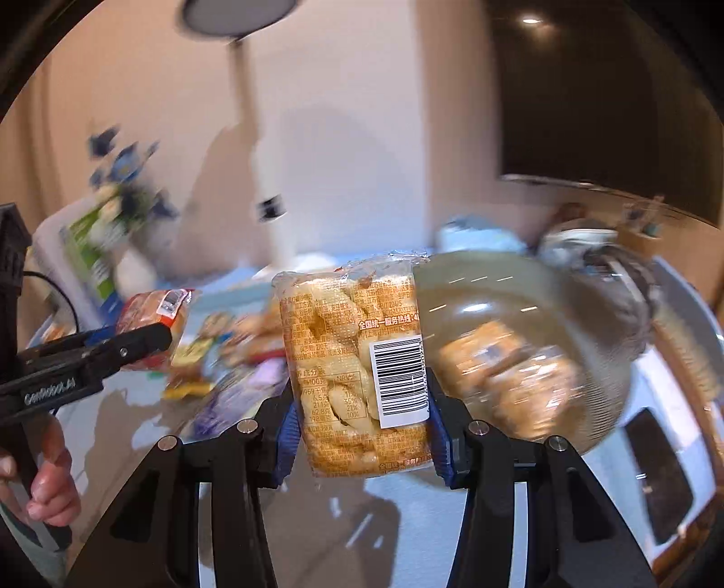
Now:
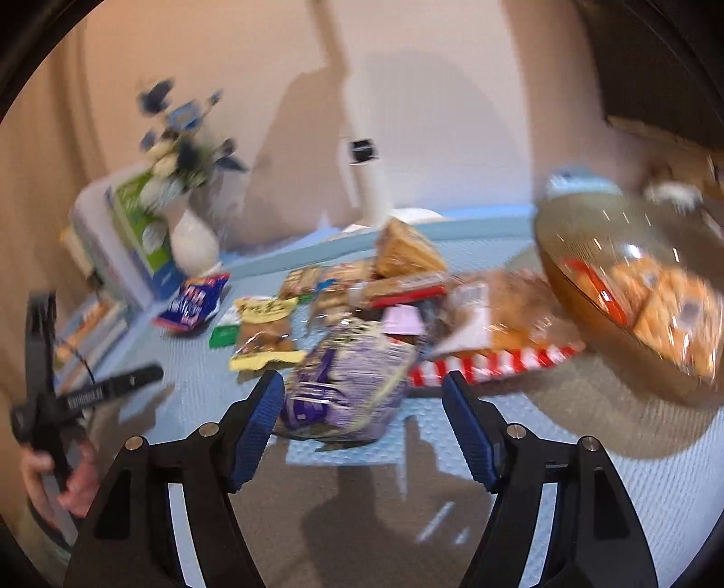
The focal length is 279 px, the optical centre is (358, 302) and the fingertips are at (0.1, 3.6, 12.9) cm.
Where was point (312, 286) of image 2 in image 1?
[221, 333]
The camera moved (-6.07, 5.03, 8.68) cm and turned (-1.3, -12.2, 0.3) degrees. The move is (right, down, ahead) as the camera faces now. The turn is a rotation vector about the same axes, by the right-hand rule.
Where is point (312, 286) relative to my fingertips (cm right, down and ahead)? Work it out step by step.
Match in image 1: (221, 333)
Lens distortion: too large to triangulate
Estimated depth ≈ 29.0 cm
Right of the camera = (x − centre x) × depth / focal length = (312 − 358) × 29.0 / 279 = -4.8 cm
Down from the camera = (y − centre y) × depth / focal length = (286 − 302) × 29.0 / 279 = -1.7 cm
From the fingertips = (right, down, depth) − fingertips = (-4.8, -1.7, 29.0) − (0.1, 3.6, 12.9) = (-4.9, -5.3, 16.1) cm
Between the fingers? no
